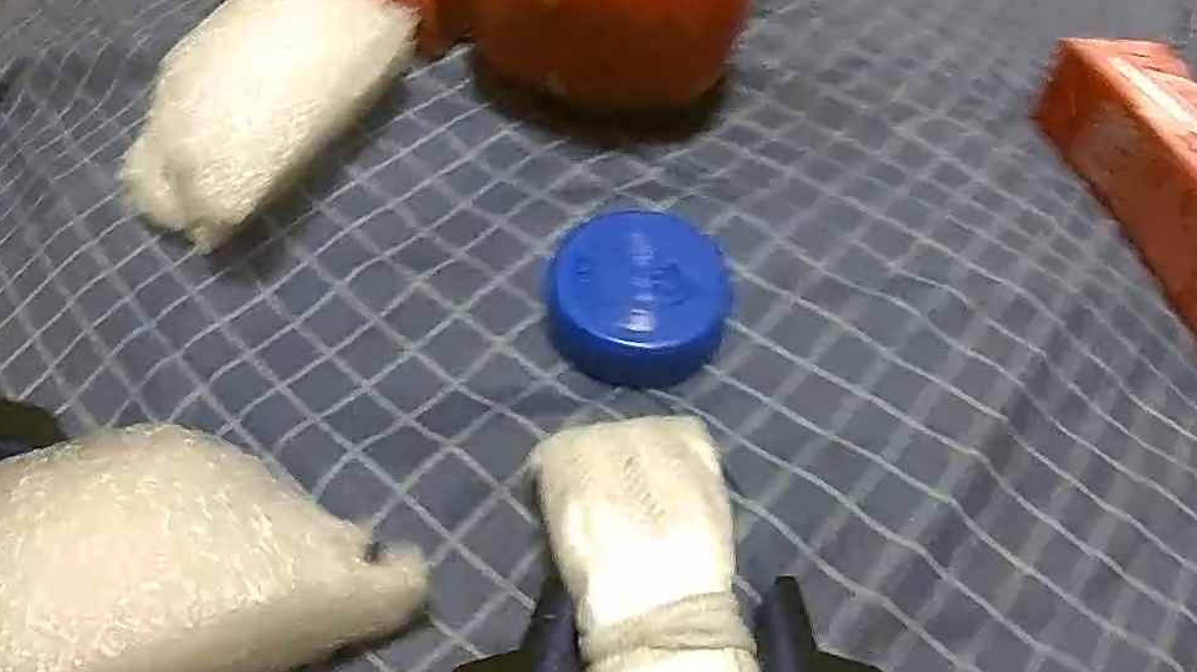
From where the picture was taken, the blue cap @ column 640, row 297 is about 148 mm away.
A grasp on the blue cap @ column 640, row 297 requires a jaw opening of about 37 mm.
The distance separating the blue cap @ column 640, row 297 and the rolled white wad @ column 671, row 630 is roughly 68 mm.
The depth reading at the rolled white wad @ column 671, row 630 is 106 mm.
